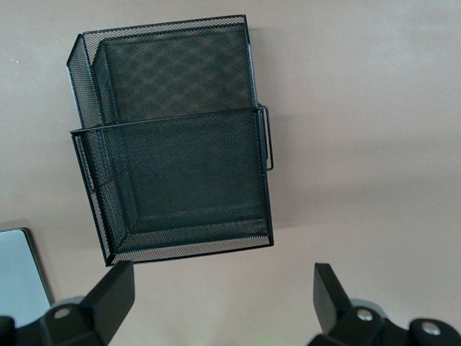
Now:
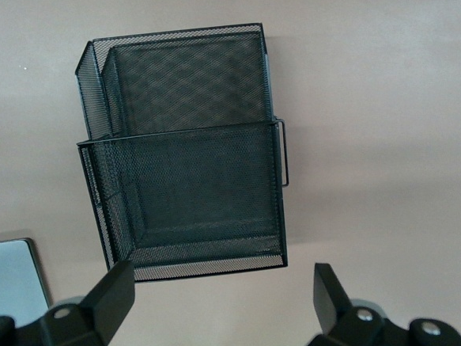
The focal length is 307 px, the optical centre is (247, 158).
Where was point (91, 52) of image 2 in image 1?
[81, 45]
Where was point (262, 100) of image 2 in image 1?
[248, 90]
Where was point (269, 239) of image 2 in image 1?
[257, 222]
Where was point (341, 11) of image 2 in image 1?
[323, 2]
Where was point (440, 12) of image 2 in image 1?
[417, 2]
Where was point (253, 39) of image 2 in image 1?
[237, 30]
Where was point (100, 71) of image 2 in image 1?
[90, 63]
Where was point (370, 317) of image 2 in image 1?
on the gripper
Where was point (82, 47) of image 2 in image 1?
[73, 40]
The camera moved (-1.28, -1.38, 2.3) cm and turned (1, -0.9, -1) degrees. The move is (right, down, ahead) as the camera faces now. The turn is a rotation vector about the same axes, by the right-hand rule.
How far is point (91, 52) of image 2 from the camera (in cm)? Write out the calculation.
Match in image 1: (81, 45)
Lens distortion: small
Corrected for the turn = (81, 45) rotated by (-1, 0.9, 1) degrees = (90, 49)
Parallax in y = 49 - 52 = -3 px, too small to triangulate
Depth ≈ 41.8 cm
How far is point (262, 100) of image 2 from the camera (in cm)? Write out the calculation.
Match in image 1: (248, 90)
Lens distortion: small
Corrected for the turn = (248, 90) rotated by (-1, 0.9, 1) degrees = (254, 96)
Parallax in x = 254 - 262 = -8 px, too small to triangulate
Depth ≈ 51.9 cm
